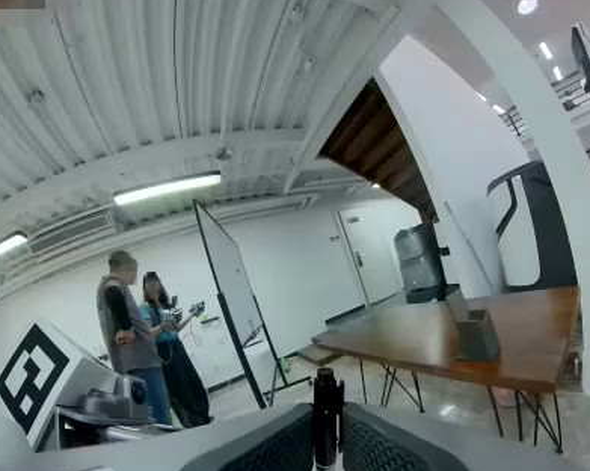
Question: I'd like the distance from the camera to the spot at column 212, row 399. Report lengths in inches. Roughly is fine.
Answer: 100

Question: Find the distance between the table at pixel column 533, row 328 and the camera. Report lengths in inches. Roughly is fine.
Answer: 14

Question: What's the range from the camera to the black marker at pixel column 326, row 449, in inches? Roughly is fine.
Answer: 3

Question: Please give distance of the table at pixel column 533, row 328 from the black marker at pixel column 326, row 449. Report lengths in inches. Roughly is fine.
Answer: 26

Question: What's the z-distance of the spot at column 396, row 332 from the camera, in inches? Roughly is fine.
Answer: 31

Question: does the pen holder at pixel column 476, row 337 sit closer to the lens than the spot at column 362, row 352 does
(yes/no)
Answer: Yes.

